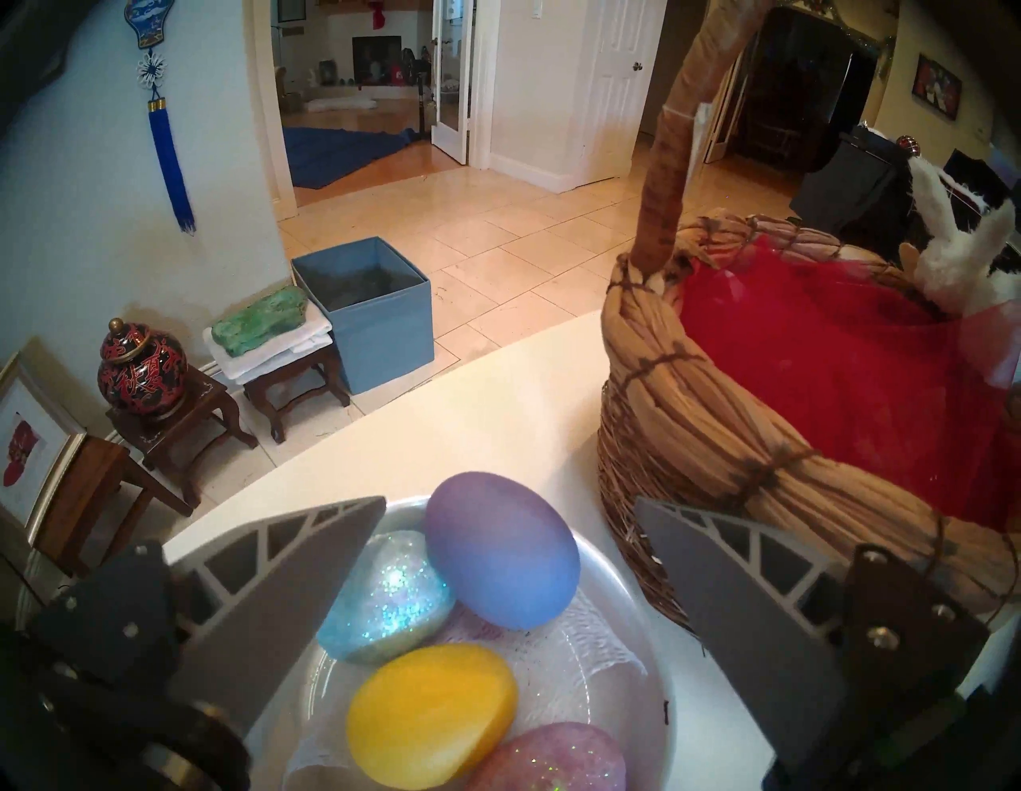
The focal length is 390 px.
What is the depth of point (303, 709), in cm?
11.6
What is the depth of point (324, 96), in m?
4.425
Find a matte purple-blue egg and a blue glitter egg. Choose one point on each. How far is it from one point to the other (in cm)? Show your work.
Matte purple-blue egg: at (499, 550), depth ~ 10.5 cm
Blue glitter egg: at (382, 602), depth ~ 11.4 cm
Difference in the image plane ~ 4.2 cm
Depth difference = 11.4 - 10.5 = 0.9 cm
Straight-line distance = sqrt(difference in the image plane**2 + depth difference**2) = sqrt(4.2**2 + 0.9**2) = 4.3 cm
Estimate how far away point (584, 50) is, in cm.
214.9
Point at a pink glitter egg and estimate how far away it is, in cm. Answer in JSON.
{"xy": [551, 756], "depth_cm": 9.0}
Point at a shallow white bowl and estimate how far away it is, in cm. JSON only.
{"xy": [647, 689], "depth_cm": 10.9}
